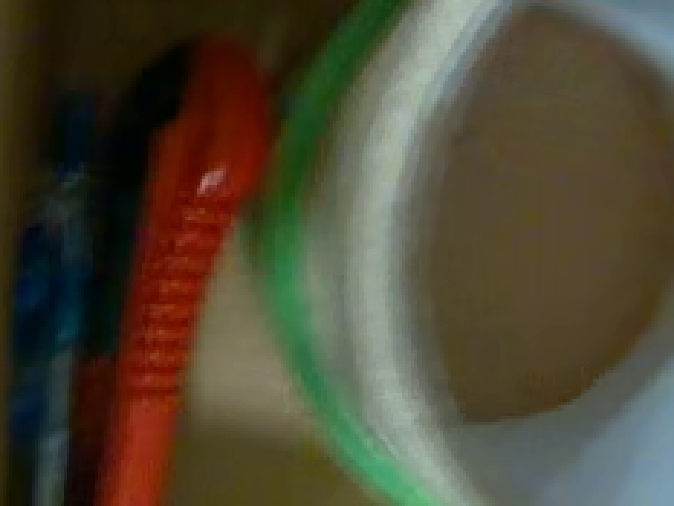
I'd like to know the distance between point 163,270 and point 201,357. Give it in mm. Number only.
38

Can you tell how far point 603,44 is from the camera, in mm? Number only.
174

Report the depth value at point 556,394. Give it in mm. Number only.
184

depth check: point 542,189 vs point 163,270, which is farther
point 542,189

What distance is point 201,357 from the camera at, in mm? Number only.
169

